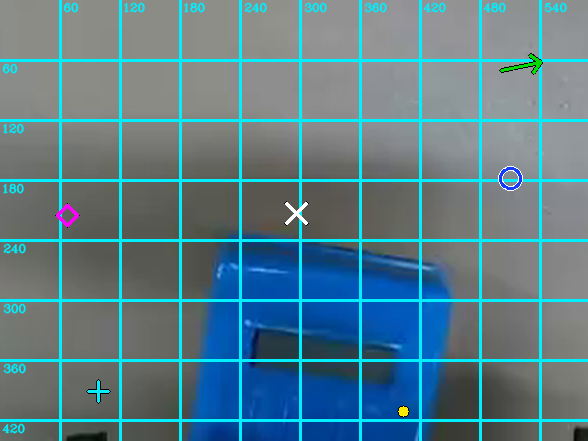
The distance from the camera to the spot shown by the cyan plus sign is 8.3 inches.
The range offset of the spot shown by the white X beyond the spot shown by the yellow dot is 1.2 inches.
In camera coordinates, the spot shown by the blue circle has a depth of 7.7 inches.
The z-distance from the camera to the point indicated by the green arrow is 7.5 inches.
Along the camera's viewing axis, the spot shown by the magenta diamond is 8.2 inches out.
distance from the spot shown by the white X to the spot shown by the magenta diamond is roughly 2.3 inches
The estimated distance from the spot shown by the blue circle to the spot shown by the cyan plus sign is 4.7 inches.
